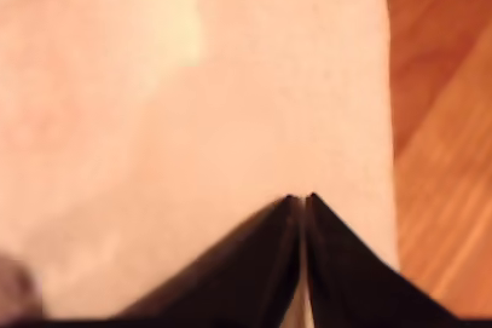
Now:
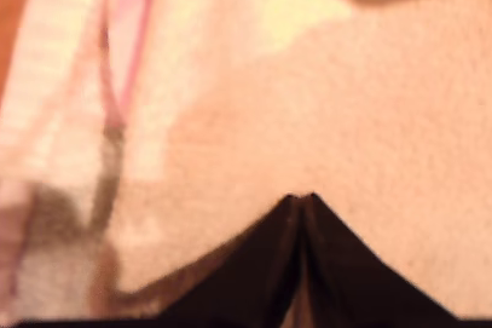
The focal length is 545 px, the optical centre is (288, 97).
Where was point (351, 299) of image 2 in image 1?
on the gripper
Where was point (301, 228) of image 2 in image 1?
on the gripper
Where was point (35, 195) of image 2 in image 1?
out of view
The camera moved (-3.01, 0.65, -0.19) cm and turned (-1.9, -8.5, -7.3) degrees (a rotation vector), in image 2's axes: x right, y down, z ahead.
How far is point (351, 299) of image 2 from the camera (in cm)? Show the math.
In image 1: it moves with the camera, so can't triangulate
Depth ≈ 8.3 cm
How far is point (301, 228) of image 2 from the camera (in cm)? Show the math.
In image 1: it moves with the camera, so can't triangulate
Depth ≈ 11.7 cm
